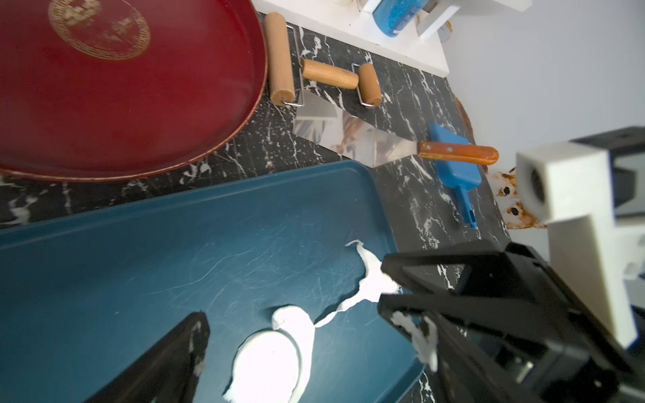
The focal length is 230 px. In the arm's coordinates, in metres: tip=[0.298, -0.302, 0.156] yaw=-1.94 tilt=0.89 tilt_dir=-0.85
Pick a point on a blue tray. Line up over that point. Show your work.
Blue tray: at (236, 249)
Going straight down, the gripper lands at: (243, 294)
Error right in the picture ~ -0.009 m
Error up in the picture ~ 0.038 m
Picture right, in the arm's axes = (cos(yaw), sin(yaw)) = (cos(-1.94), sin(-1.94)) = (-0.361, -0.933)
Picture up, in the arm's axes = (-sin(yaw), cos(yaw)) = (0.933, -0.361)
Move = error right * picture right + error up * picture up = -0.009 * (-0.361, -0.933) + 0.038 * (0.933, -0.361) = (0.039, -0.005) m
Target = tip + move = (0.298, -0.302) + (0.039, -0.005) = (0.337, -0.307) m
Distance to move = sqrt(0.039**2 + (-0.005)**2) = 0.039 m
Lined up already (within 0.02 m)? 0.039 >= 0.02, so no
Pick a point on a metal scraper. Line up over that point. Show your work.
Metal scraper: at (323, 123)
Going straight down, the gripper lands at: (243, 294)
Error right in the picture ~ 0.092 m
Error up in the picture ~ 0.201 m
Picture right, in the arm's axes = (cos(yaw), sin(yaw)) = (cos(-1.94), sin(-1.94)) = (-0.361, -0.933)
Picture up, in the arm's axes = (-sin(yaw), cos(yaw)) = (0.933, -0.361)
Move = error right * picture right + error up * picture up = 0.092 * (-0.361, -0.933) + 0.201 * (0.933, -0.361) = (0.154, -0.158) m
Target = tip + move = (0.298, -0.302) + (0.154, -0.158) = (0.452, -0.460) m
Distance to move = sqrt(0.154**2 + (-0.158)**2) = 0.221 m
Lined up already (within 0.02 m)? 0.221 >= 0.02, so no
